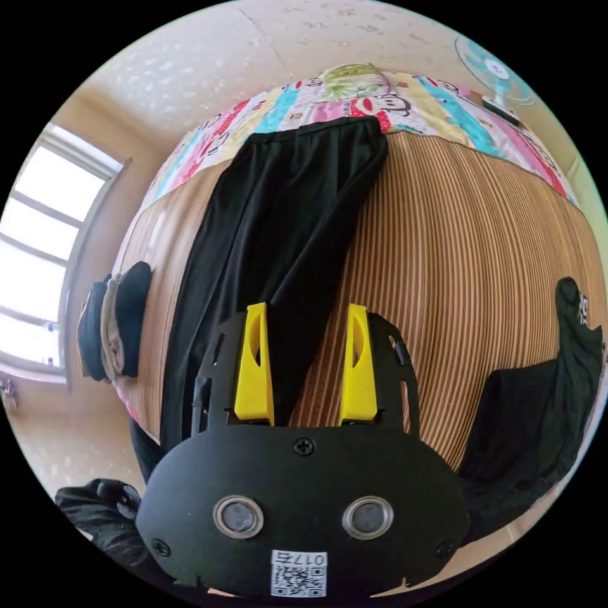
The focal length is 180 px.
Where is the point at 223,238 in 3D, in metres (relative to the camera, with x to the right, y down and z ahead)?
(-0.152, -0.135, 0.298)

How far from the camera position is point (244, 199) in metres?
0.29

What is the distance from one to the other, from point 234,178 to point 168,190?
1.589 feet

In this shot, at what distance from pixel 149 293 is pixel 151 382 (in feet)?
0.80

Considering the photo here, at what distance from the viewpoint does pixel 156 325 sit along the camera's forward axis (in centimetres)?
35.1

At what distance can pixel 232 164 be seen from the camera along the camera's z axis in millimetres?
323

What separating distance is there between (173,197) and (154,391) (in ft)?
2.03

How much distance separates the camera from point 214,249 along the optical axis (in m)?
0.30

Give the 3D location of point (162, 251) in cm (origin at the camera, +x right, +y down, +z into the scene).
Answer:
(-40.7, -16.9, 40.0)

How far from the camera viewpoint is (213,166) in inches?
15.70

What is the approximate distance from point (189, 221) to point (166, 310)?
0.762 feet

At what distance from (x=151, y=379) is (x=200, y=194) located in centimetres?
51.0

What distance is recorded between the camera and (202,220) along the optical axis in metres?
0.34

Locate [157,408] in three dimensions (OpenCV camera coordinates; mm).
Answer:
(-364, 242, 310)

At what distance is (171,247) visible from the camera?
0.38 m

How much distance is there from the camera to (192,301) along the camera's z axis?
0.30m

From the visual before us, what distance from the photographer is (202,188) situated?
0.39m

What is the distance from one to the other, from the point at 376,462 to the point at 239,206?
385 millimetres
